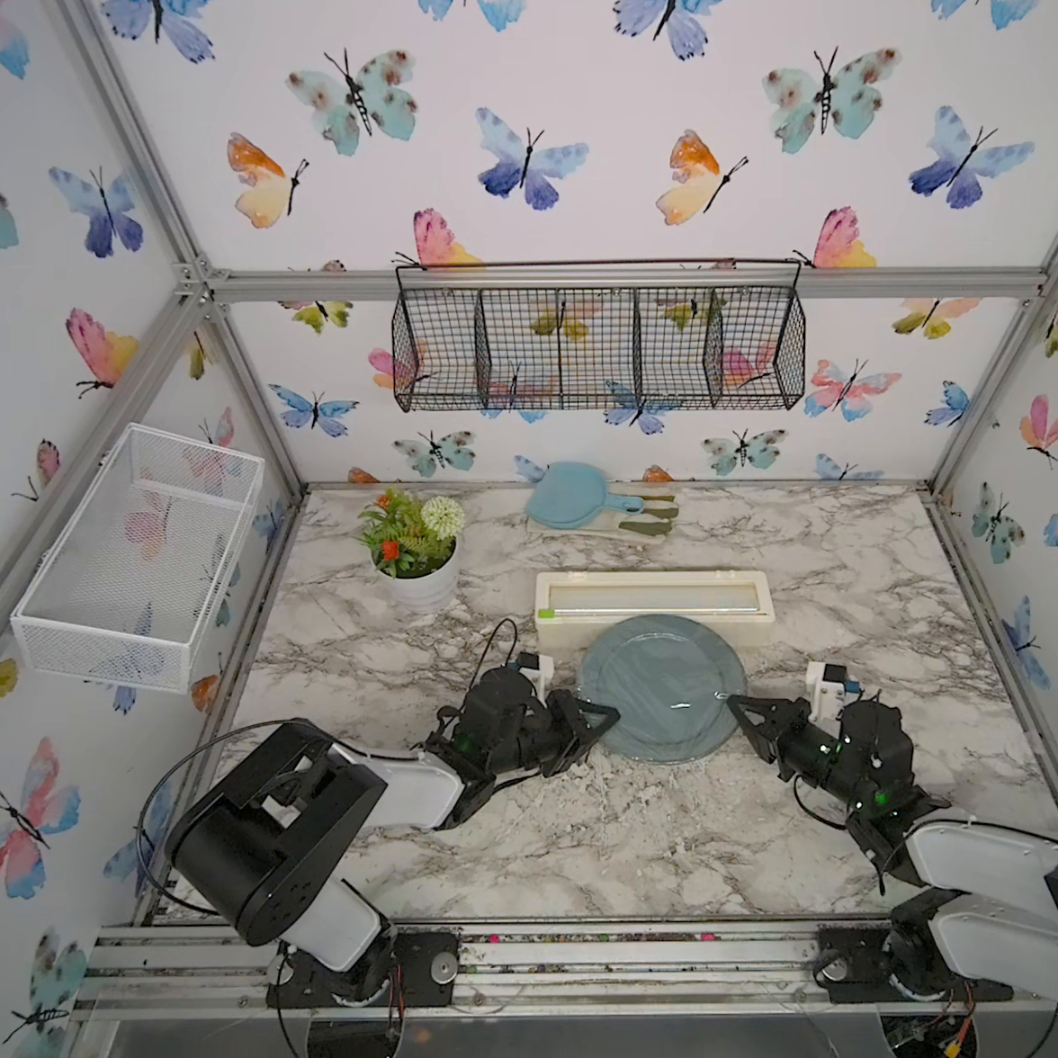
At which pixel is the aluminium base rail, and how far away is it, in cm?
(571, 966), 76.7 cm
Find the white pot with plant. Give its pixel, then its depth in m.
(413, 547), 0.949 m
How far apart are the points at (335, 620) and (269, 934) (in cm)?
64.5
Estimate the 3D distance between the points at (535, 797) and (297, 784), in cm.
42.2
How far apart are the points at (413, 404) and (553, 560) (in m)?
0.337
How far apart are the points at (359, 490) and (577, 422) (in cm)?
42.5
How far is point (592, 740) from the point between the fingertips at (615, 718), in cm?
7.7
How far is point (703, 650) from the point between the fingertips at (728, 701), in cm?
8.2
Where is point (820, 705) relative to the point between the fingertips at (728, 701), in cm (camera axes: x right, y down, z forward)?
9.7, -0.8, -5.8
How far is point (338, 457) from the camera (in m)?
1.213
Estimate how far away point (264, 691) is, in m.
0.976
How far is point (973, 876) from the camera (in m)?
0.573
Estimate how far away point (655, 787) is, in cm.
88.6
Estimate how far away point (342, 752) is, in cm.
51.8
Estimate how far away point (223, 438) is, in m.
1.057
